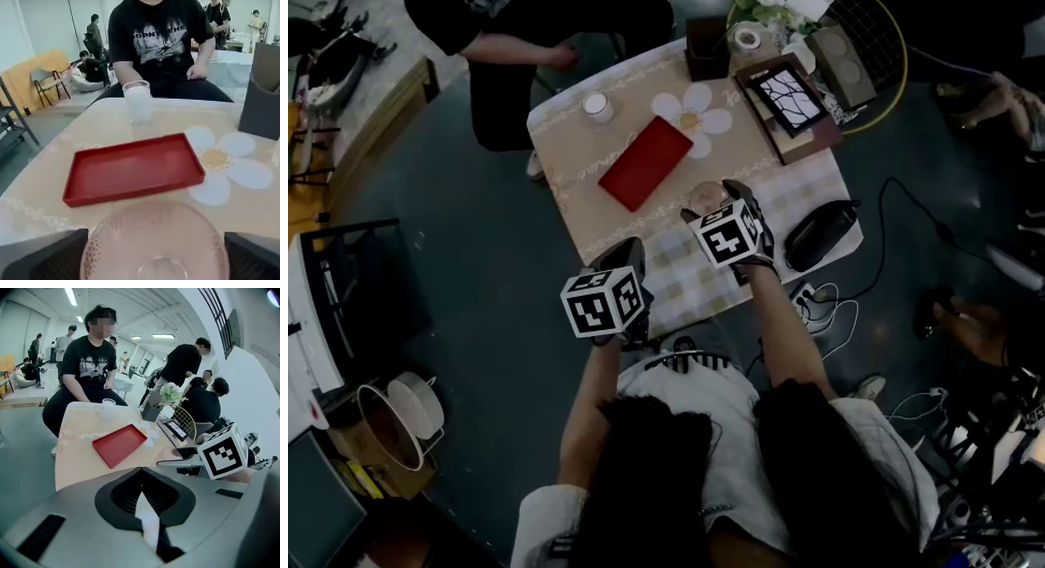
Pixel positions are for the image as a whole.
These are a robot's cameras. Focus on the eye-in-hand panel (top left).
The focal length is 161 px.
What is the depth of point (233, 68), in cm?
151.1
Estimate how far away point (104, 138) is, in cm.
32.1
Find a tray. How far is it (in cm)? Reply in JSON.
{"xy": [133, 171], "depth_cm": 24.7}
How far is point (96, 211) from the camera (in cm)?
20.0
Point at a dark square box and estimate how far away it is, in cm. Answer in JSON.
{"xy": [269, 106], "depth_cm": 25.3}
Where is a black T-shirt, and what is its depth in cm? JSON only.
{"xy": [159, 33], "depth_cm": 64.0}
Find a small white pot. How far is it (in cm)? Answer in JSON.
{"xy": [136, 100], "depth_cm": 31.7}
